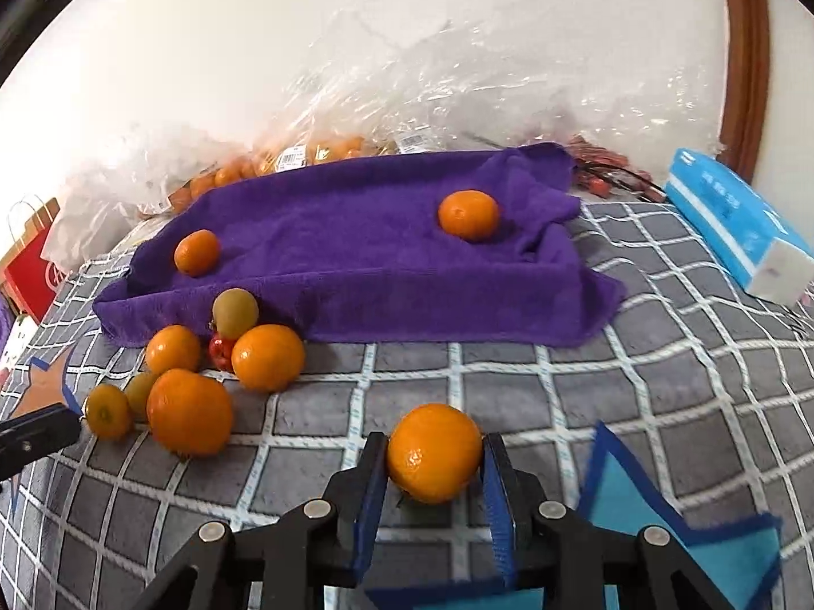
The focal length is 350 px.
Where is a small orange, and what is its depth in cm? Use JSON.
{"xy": [435, 443], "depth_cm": 10.2}
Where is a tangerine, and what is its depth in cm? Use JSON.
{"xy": [191, 413], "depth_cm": 11.7}
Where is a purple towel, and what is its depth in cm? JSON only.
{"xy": [343, 252], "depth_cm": 23.2}
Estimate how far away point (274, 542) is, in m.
0.060
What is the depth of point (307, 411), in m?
0.150
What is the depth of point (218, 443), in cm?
12.9
